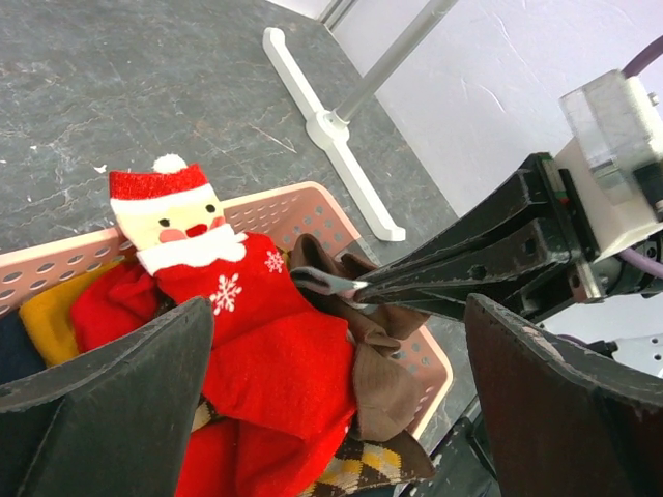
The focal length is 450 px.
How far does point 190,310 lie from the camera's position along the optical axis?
5.05 inches

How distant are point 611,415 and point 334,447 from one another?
211mm

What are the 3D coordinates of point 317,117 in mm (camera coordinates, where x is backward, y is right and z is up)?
(-607, -19, 177)

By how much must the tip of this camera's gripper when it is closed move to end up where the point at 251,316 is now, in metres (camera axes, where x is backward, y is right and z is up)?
(-0.110, -0.048, -0.020)

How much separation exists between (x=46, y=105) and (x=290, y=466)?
1.102 feet

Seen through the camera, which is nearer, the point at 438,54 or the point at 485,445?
the point at 485,445

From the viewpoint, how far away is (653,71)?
2.119 ft

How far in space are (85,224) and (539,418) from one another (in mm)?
329

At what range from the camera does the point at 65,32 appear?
1.374 ft

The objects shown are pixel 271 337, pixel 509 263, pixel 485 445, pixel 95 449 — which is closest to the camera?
pixel 95 449

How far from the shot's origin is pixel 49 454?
0.219 ft

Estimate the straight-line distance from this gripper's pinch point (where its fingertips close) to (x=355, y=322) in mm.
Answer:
155

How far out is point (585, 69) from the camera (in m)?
0.70

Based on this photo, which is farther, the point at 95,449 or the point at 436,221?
the point at 436,221

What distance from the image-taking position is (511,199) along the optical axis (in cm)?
22.2

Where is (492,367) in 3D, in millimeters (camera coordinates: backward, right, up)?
(-118, 43, -32)

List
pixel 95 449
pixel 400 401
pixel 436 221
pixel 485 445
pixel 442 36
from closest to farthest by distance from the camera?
pixel 95 449, pixel 400 401, pixel 485 445, pixel 436 221, pixel 442 36

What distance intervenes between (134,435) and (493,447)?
90 millimetres

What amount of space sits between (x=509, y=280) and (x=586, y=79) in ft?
2.07

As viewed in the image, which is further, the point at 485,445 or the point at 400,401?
the point at 485,445

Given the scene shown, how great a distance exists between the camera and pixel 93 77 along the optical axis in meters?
0.41

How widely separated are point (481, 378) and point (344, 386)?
15.8 cm

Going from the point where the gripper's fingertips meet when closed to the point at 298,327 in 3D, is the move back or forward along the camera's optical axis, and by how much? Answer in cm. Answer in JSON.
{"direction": "forward", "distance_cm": 11.1}

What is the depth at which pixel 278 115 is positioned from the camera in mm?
589

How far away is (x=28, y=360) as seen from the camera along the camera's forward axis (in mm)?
217

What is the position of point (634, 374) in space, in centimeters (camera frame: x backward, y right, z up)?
(-8.2, 5.7, -2.4)

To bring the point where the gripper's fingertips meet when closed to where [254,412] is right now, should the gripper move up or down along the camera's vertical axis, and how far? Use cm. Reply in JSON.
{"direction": "down", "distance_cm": 6.1}
